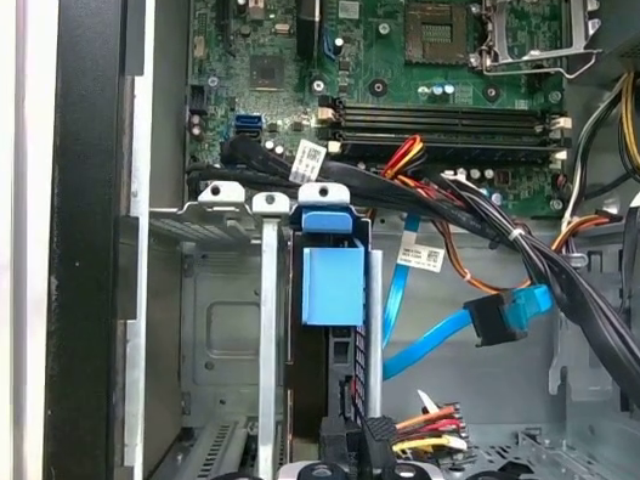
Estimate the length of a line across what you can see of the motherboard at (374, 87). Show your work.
Real size ~ 24.2 cm
Endpoints: (188, 87), (562, 87)
Size in pixels = 562 - 188 = 374 px
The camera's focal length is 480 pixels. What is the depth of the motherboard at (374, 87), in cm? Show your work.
Distance = focal length * real size / size in pixels = 480 * 24.2 / 374 = 31.1 cm
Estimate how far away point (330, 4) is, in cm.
31.0
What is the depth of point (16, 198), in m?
0.308
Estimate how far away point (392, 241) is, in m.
0.317
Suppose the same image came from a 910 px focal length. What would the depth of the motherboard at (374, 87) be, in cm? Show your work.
Distance = focal length * real size / size in pixels = 910 * 24.2 / 374 = 58.9 cm
